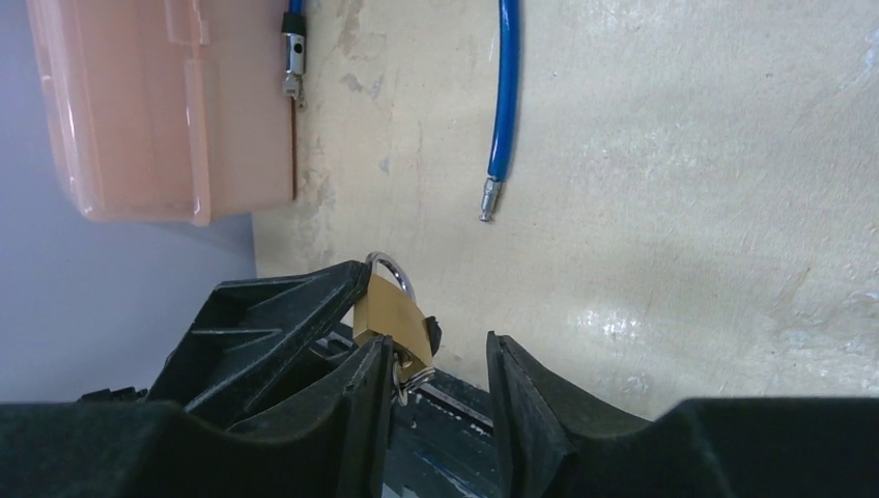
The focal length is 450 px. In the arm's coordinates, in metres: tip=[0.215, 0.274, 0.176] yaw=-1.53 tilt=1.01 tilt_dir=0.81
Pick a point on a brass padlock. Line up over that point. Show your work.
Brass padlock: pixel (389, 315)
Spot straight below the gripper: (654, 270)
Gap right in the picture: about -0.024 m
Gap up in the picture: about 0.002 m
Picture right, in the arm's axes = (cos(yaw), sin(yaw)) = (cos(-1.53), sin(-1.53)) = (0.041, -0.999)
Picture up, in the arm's axes = (-sin(yaw), cos(yaw)) = (0.999, 0.041)
Move = gap right * picture right + gap up * picture up = -0.024 * (0.041, -0.999) + 0.002 * (0.999, 0.041) = (0.001, 0.024) m
New position = tip + move = (0.215, 0.274) + (0.001, 0.024) = (0.216, 0.298) m
Length of the move = sqrt(0.001^2 + 0.024^2) = 0.024 m
Lined up to begin with (within 0.02 m)? 0.024 >= 0.02, so no
